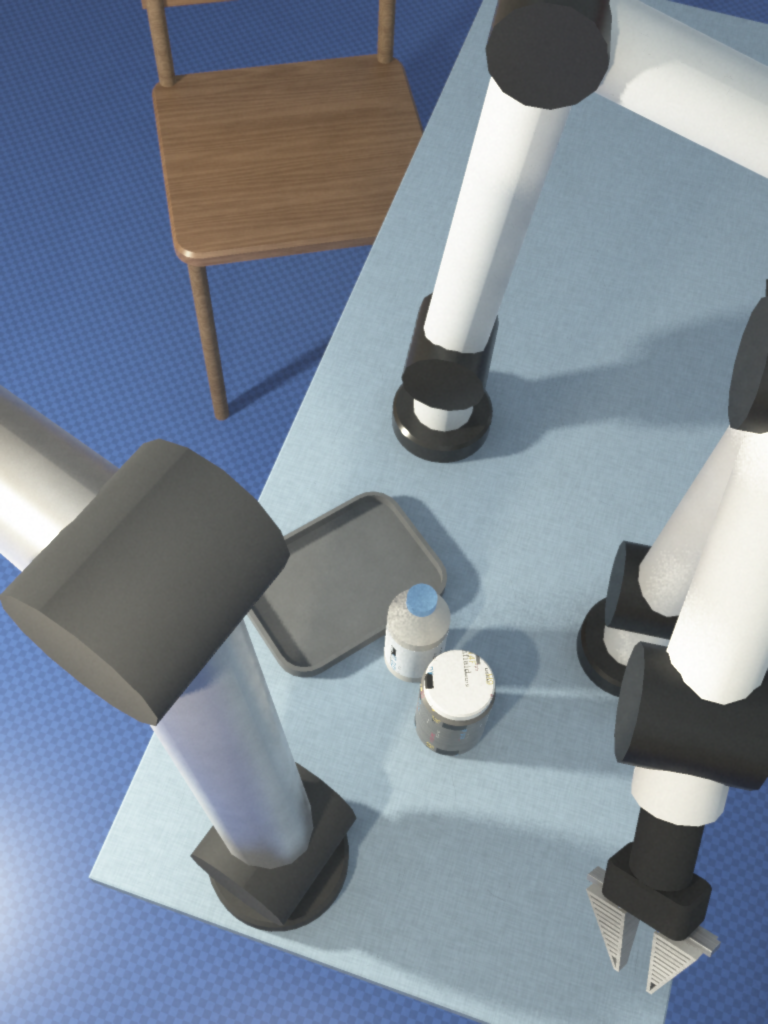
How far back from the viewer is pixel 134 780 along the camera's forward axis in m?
1.12

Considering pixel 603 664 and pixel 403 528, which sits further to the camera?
pixel 403 528

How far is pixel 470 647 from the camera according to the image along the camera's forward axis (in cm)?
120.3

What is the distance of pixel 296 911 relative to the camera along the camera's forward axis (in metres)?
1.03

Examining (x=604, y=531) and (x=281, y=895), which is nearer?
(x=281, y=895)

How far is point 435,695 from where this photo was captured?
1043 millimetres

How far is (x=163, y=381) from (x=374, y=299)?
802 mm

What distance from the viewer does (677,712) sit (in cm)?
73.0

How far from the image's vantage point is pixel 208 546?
55.5 centimetres

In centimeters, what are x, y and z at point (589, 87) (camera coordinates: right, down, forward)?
(15.6, -32.3, 82.9)

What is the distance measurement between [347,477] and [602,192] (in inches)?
23.42

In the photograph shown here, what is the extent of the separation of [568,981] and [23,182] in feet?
6.59

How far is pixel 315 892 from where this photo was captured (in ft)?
3.41

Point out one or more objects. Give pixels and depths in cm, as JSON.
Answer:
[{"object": "bottle", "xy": [415, 632], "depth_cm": 108.1}, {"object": "tray", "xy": [342, 583], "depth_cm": 123.2}]

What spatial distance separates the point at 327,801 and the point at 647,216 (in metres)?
0.97

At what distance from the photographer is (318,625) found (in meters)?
1.21

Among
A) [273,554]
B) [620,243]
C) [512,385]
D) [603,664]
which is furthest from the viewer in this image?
[620,243]

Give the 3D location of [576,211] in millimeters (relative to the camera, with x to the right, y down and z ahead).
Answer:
(270, -421, 1527)
